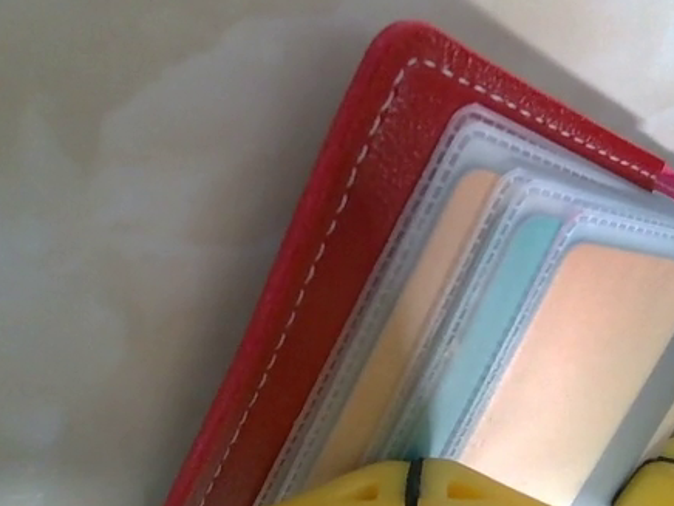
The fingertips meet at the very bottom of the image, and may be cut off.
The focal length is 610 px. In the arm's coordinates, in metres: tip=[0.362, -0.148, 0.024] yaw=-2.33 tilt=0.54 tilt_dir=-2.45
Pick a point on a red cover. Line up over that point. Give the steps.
Red cover: pixel (418, 76)
Where the gripper would land: (374, 441)
Offset right in the image: about 0.002 m
Offset up in the image: about 0.061 m
Image right, in the arm's axes = (cos(yaw), sin(yaw)) = (cos(-2.33), sin(-2.33)) = (-0.688, -0.725)
Image up, in the arm's axes = (-sin(yaw), cos(yaw)) = (0.725, -0.688)
Move = offset right * image right + offset up * image up = 0.002 * (-0.688, -0.725) + 0.061 * (0.725, -0.688) = (0.043, -0.043) m
Target = tip + move = (0.362, -0.148) + (0.043, -0.043) = (0.405, -0.191) m
Length of the move = sqrt(0.043^2 + (-0.043)^2) = 0.061 m
Lined up before moving (within 0.02 m)? 0.061 >= 0.02, so no
